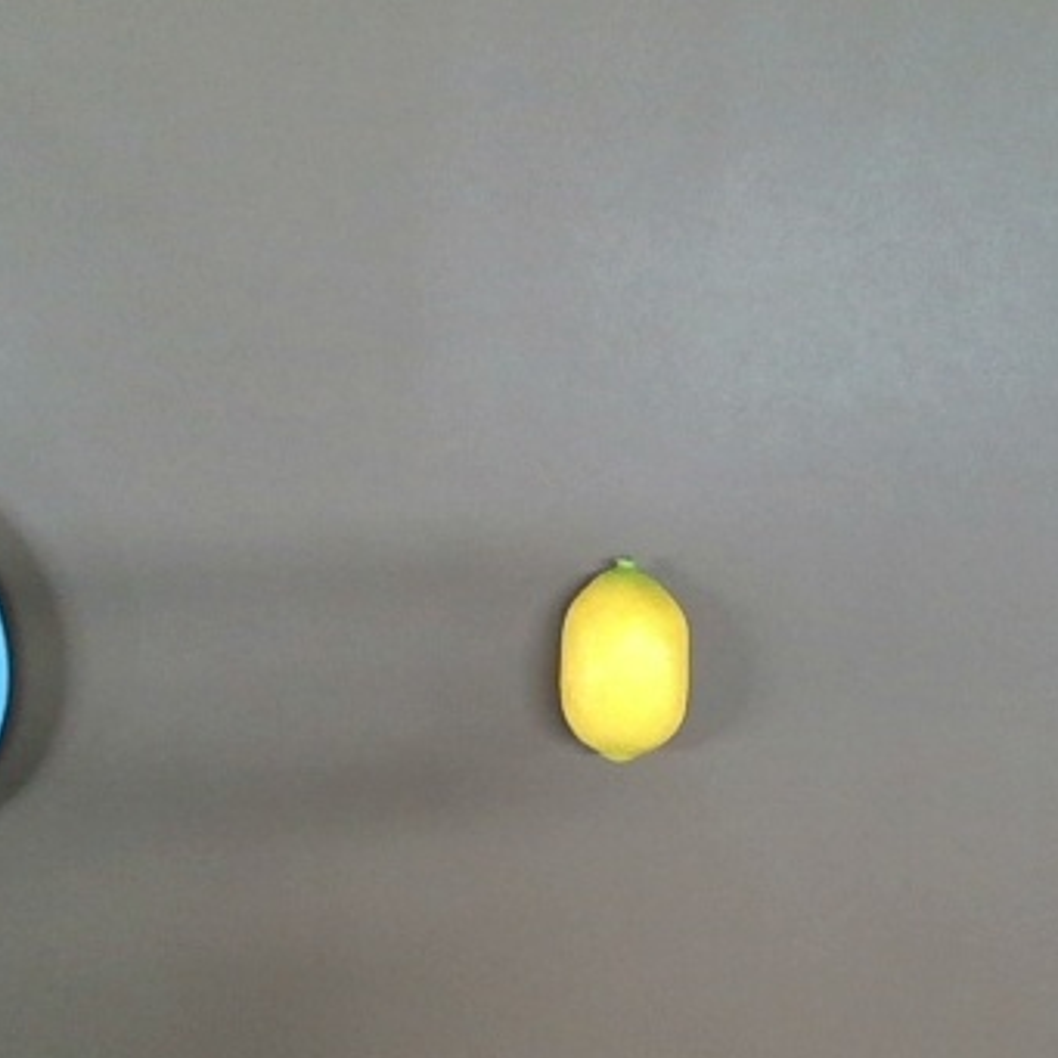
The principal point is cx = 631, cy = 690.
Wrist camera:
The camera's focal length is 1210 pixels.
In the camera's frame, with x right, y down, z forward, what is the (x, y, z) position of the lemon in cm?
(-0.1, -2.2, 52.7)

